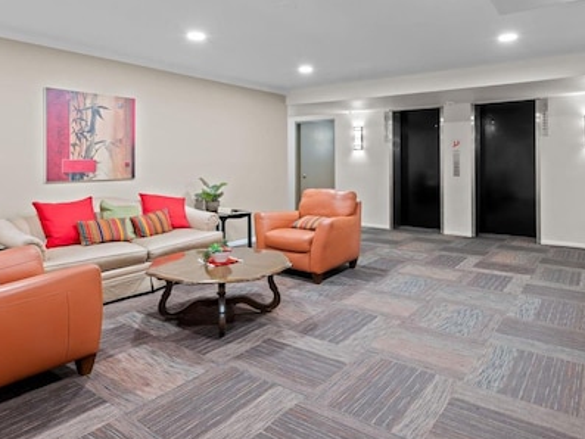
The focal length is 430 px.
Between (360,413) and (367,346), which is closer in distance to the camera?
(360,413)

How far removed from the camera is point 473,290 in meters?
4.26

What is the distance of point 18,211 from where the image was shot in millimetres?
4345

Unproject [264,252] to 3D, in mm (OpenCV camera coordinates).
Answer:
(-252, 290, 4063)

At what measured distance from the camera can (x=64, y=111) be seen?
15.0 feet

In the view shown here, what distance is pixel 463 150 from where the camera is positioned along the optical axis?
7.01 metres

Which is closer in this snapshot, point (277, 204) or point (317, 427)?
point (317, 427)

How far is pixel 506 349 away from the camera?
9.74 ft

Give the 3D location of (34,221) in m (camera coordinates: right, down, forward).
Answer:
(-2.51, 0.00, 4.31)

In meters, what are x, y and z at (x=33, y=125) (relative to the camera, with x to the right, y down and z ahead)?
(-2.62, -0.97, 4.36)

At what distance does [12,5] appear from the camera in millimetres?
3363

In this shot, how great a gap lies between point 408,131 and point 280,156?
248 cm

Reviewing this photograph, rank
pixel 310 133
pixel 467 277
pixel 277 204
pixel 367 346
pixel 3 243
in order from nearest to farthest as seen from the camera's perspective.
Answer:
pixel 367 346, pixel 3 243, pixel 467 277, pixel 277 204, pixel 310 133

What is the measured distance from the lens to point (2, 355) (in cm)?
231

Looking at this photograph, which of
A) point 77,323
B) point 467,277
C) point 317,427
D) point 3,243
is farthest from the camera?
point 467,277

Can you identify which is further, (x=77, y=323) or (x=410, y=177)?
(x=410, y=177)

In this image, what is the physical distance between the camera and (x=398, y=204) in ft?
26.3

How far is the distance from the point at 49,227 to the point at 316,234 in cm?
262

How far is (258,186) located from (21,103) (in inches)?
144

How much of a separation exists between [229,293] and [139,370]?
4.95ft

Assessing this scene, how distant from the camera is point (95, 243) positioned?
14.3 feet

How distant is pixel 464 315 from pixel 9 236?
392cm

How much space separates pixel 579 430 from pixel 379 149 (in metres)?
6.30
